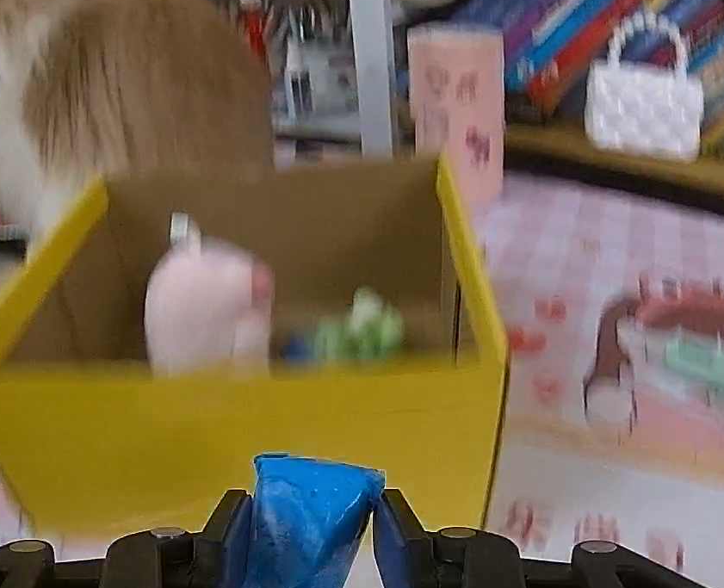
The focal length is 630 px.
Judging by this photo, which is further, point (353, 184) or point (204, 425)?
point (353, 184)

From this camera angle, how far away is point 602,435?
1.160 feet

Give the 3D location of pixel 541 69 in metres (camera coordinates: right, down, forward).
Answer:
(0.205, -0.255, 0.678)

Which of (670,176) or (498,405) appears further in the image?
(670,176)

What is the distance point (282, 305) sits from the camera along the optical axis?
0.47 m

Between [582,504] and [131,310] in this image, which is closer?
[582,504]

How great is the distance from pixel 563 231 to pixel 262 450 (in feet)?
1.31

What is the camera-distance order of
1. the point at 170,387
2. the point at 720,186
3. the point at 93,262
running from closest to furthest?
the point at 170,387
the point at 93,262
the point at 720,186

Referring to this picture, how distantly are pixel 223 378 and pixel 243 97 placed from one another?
0.33m

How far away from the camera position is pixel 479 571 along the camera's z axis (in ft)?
0.27

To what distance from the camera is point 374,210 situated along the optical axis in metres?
0.42

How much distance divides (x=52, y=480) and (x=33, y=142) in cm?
27.4

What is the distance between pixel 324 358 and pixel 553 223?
306mm

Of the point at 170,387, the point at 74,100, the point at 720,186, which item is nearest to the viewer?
the point at 170,387

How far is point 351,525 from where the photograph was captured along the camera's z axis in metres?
0.13

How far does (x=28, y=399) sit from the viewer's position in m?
0.24

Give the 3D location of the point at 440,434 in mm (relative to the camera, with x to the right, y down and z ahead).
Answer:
(32, 55, 250)

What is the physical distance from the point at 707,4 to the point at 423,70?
33.1 centimetres

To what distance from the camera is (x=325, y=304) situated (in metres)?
0.47

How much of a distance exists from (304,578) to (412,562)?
0.132ft

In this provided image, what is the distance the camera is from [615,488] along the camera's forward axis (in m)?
0.32

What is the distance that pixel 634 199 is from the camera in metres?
0.62

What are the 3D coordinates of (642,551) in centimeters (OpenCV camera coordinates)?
(14.4, 12.5, 28.4)
